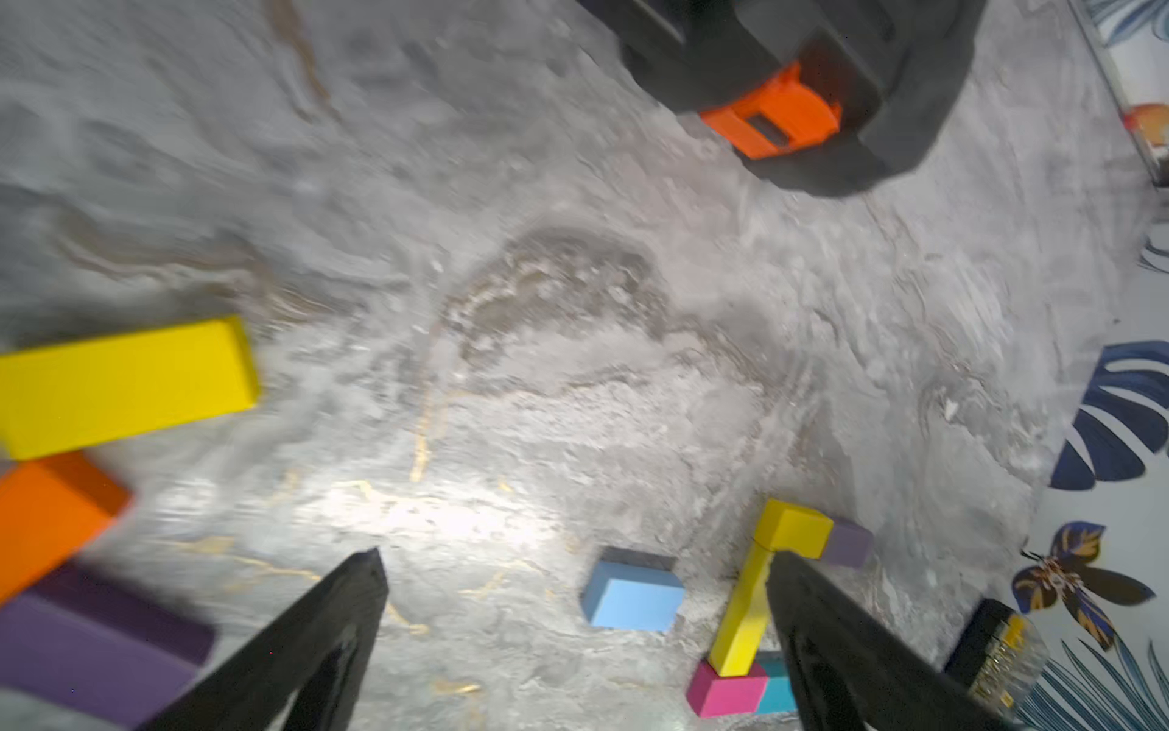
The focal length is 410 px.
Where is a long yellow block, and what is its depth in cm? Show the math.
Pixel: (749, 613)
Edges: (725, 676), (771, 551)
Span in pixels = √((771 − 725)² + (676 − 551)²) = 133 px
Physical span ≈ 8.9 cm
Distance from the camera = focal length × physical span / span in pixels = 410 × 8.9 / 133 = 27.4 cm
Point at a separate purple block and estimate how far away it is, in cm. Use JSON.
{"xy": [95, 650], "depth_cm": 13.6}
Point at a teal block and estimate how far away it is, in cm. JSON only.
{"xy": [777, 702], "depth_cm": 31.8}
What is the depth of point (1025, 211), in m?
0.361
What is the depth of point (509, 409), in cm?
19.6
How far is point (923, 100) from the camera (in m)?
0.157
